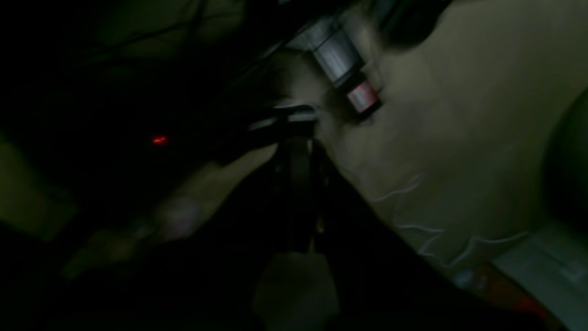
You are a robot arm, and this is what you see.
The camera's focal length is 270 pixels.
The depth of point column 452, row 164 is 18.3cm.
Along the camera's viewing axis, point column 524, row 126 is 17.8cm out.
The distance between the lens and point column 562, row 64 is 16.5cm.
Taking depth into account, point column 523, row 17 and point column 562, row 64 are 4.6cm apart.
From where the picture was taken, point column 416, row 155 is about 17.7cm away.
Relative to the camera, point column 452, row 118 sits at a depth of 17.0cm.
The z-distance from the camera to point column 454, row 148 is 17.8cm.
